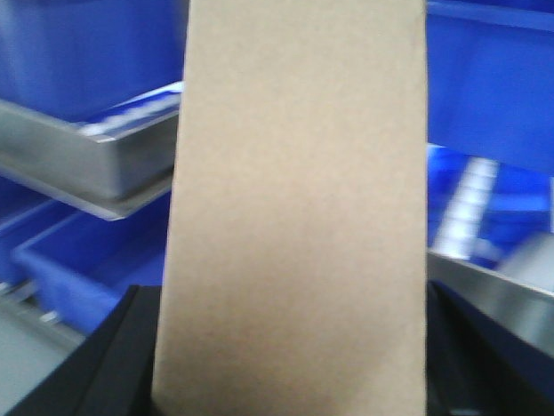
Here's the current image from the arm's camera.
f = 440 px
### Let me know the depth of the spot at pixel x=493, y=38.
around 477 millimeters

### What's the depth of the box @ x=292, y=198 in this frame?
around 83 millimeters

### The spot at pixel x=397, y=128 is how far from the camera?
around 84 millimeters

